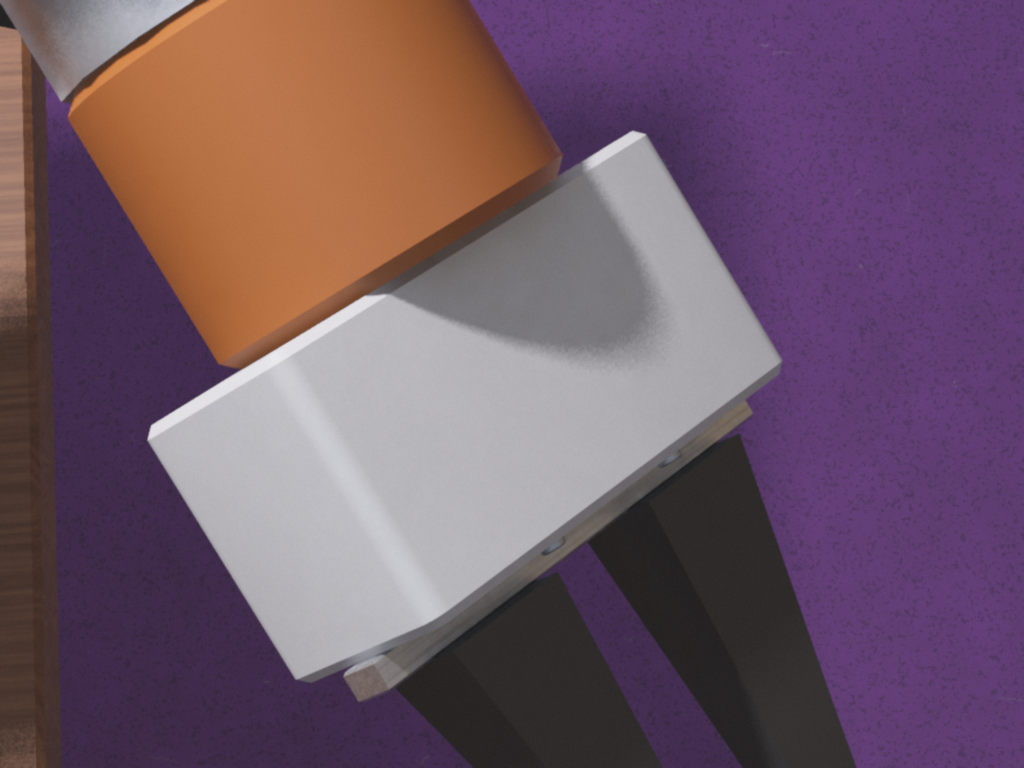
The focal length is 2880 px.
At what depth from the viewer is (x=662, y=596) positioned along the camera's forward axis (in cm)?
53.2

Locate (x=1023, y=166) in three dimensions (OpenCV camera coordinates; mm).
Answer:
(245, -104, 1378)

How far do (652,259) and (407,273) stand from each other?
55 millimetres

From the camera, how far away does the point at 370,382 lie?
0.478 m

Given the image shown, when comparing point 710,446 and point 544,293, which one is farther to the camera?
point 710,446

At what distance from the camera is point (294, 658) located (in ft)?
1.643

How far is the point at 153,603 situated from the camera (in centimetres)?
130.3

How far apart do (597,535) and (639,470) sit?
3.2 cm

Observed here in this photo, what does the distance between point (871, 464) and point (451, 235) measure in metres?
0.863

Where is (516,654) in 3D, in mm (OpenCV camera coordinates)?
(1, 46, 495)

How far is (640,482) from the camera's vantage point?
531mm

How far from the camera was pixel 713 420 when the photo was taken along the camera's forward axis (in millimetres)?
523

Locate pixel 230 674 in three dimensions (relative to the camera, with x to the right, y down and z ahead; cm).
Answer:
(-12.6, 13.0, 129.3)

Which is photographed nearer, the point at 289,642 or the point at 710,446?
the point at 289,642

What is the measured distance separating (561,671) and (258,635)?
2.658ft

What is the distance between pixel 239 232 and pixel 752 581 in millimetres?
120

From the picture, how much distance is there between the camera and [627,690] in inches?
50.92

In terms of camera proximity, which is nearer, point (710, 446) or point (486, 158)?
point (486, 158)

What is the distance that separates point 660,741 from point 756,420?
15.8 cm

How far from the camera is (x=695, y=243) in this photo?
0.532m

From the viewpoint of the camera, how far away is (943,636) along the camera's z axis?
1303mm
